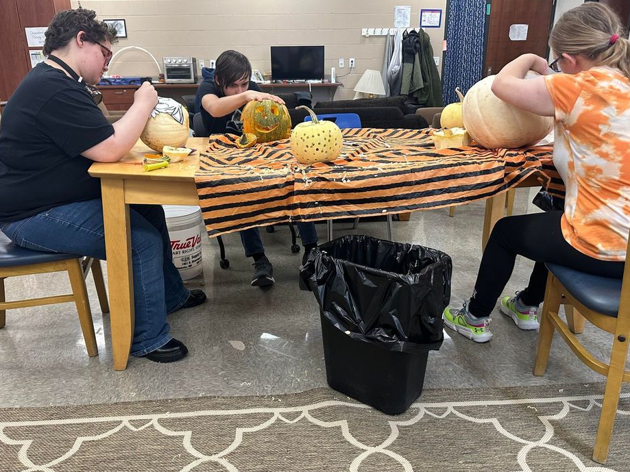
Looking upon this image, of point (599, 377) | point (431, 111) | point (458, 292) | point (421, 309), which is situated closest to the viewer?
point (421, 309)

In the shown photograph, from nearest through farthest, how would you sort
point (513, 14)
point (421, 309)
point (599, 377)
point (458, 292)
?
point (421, 309) → point (599, 377) → point (458, 292) → point (513, 14)

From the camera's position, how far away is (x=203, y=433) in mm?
1413

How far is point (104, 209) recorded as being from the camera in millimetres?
1535

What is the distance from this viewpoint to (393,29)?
7.00 meters

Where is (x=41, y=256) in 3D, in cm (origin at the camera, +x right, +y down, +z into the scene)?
(-90, 7, 162)

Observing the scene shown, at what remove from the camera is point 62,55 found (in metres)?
1.60

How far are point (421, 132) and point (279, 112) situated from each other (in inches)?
24.3

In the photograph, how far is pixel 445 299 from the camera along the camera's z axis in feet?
4.66

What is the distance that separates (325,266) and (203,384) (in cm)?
61

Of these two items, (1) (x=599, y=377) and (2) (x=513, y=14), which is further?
(2) (x=513, y=14)

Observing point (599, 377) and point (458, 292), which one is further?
point (458, 292)

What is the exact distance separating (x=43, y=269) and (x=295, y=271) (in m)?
1.27

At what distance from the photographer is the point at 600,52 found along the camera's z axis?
1389 millimetres

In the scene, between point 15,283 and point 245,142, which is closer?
point 245,142

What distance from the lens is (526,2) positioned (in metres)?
7.24

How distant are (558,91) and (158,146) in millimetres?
1219

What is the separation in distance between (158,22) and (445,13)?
13.1 ft

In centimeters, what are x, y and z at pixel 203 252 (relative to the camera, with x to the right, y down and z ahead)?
(-66, 10, 293)

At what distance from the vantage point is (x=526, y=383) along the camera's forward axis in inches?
65.2

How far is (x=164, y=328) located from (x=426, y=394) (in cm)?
95

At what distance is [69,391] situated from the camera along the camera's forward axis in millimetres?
1613

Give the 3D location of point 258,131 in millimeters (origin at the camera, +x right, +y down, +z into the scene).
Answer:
(-222, -404, 1933)
